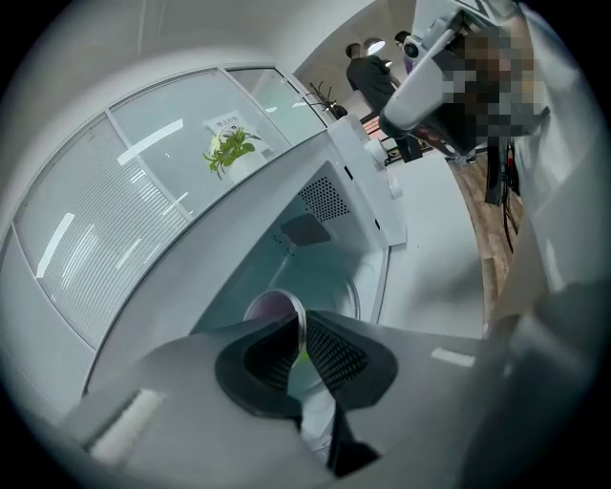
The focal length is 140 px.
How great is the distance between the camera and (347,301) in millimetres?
216

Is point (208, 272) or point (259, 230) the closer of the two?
point (208, 272)

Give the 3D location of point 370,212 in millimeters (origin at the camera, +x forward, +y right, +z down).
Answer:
(224, 112, -49)

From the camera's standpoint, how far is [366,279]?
222 millimetres

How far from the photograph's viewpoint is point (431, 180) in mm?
319

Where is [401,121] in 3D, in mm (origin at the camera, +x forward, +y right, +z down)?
(72, 69, -85)

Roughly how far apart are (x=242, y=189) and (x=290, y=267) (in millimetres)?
311

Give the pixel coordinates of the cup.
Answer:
(272,307)

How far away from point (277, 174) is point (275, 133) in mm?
1439

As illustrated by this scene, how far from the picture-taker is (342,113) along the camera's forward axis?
148.8 cm

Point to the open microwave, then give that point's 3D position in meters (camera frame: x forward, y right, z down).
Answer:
[315,201], at (0.229, 0.019, -0.065)

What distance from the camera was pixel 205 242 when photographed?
0.07 metres

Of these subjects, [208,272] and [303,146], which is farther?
[303,146]

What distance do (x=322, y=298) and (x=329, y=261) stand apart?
8.1 centimetres

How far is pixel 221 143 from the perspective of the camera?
0.22 metres

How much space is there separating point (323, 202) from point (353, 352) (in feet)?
0.66

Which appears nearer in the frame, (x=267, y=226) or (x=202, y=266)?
(x=202, y=266)

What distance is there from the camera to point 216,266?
6.9 cm

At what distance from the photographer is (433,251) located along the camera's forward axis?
0.684 ft
